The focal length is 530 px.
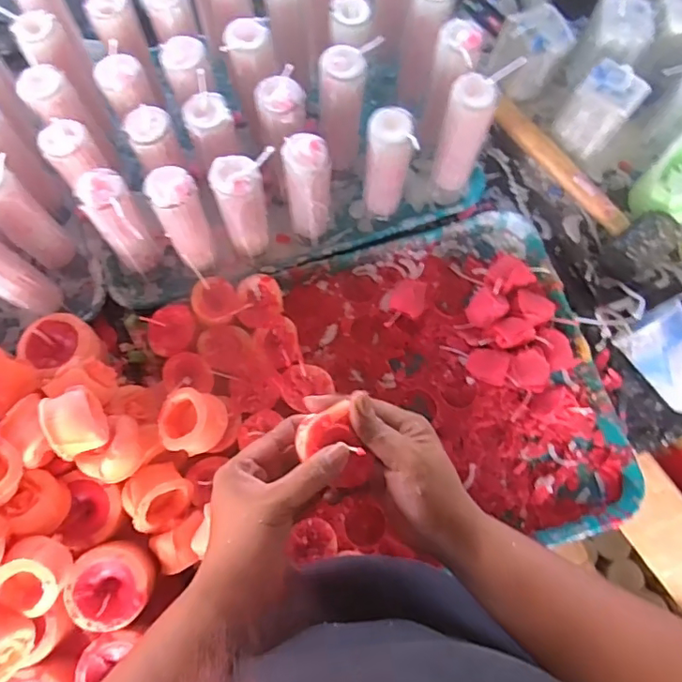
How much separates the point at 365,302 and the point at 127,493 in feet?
1.004

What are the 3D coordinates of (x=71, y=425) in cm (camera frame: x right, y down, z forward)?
(-21.4, 6.7, 41.8)

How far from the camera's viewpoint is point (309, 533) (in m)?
0.485

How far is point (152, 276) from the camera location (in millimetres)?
583

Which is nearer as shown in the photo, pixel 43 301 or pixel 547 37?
pixel 43 301

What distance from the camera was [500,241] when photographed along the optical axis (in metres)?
0.618

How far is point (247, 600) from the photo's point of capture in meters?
0.320

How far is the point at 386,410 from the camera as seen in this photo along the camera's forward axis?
38.2cm

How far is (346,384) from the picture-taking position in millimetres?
574

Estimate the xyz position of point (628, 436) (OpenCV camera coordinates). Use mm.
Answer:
(303, 101, 571)

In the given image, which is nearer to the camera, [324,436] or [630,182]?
[324,436]

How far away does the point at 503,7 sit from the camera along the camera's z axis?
0.678m

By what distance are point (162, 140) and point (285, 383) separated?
0.818 feet

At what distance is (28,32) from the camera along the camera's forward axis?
0.484 m

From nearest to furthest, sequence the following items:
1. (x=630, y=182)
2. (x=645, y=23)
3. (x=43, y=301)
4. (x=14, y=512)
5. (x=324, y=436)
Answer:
(x=324, y=436)
(x=14, y=512)
(x=43, y=301)
(x=645, y=23)
(x=630, y=182)

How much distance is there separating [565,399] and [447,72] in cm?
34.0

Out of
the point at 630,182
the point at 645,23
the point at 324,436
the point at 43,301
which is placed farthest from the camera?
the point at 630,182

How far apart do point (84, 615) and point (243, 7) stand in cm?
58.7

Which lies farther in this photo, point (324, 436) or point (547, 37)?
point (547, 37)

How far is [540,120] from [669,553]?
0.624 m

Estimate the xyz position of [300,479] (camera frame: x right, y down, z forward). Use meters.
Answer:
(-0.025, 0.086, 0.329)

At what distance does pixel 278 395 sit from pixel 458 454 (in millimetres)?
195

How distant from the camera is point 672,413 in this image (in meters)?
0.570
